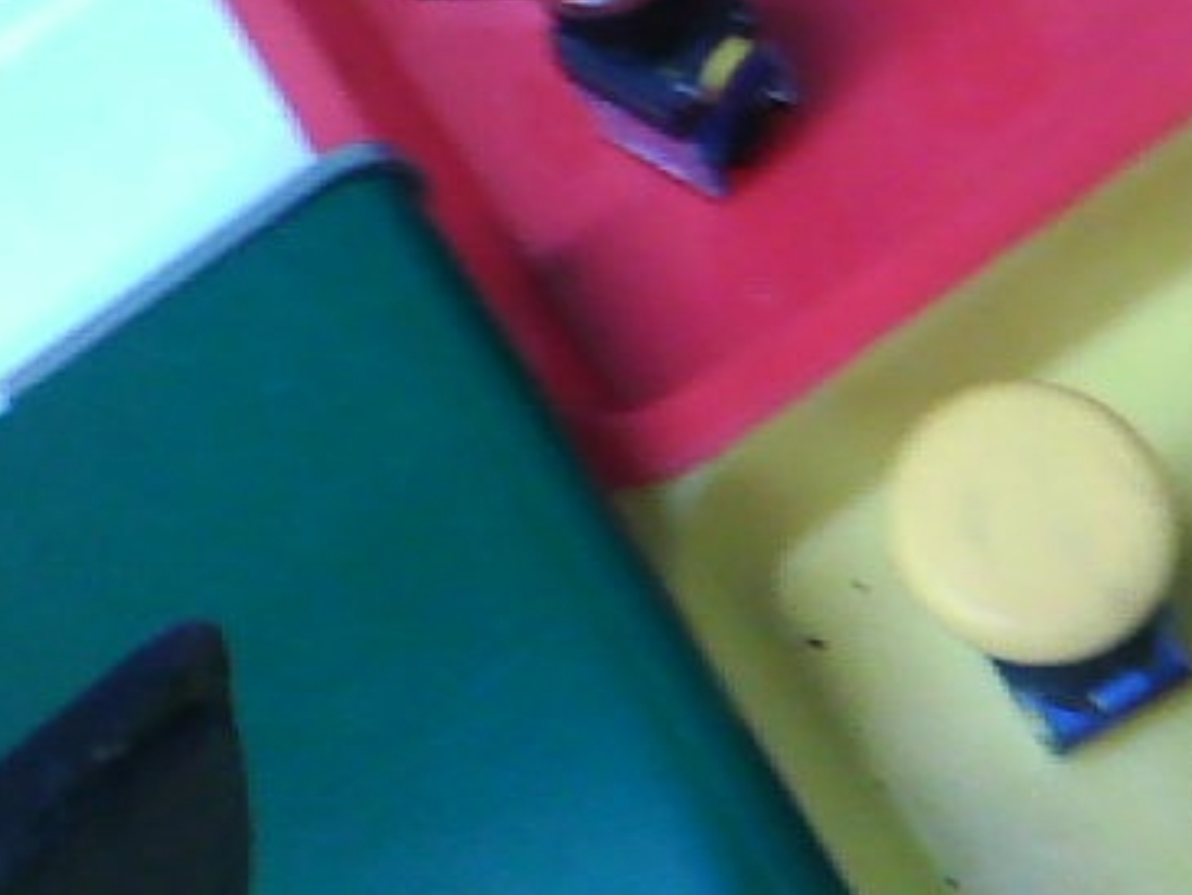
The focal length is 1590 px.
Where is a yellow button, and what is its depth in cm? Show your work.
Location: (1027, 498)
Edges: (889, 522), (1174, 522)
Span in pixels = 1174 - 889 = 285 px
Real span ≈ 3.7 cm
Depth = focal length × real span / span in pixels = 1590 × 3.7 / 285 = 20.6 cm
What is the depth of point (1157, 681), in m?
0.251
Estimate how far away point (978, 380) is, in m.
0.294
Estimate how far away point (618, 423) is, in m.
0.281
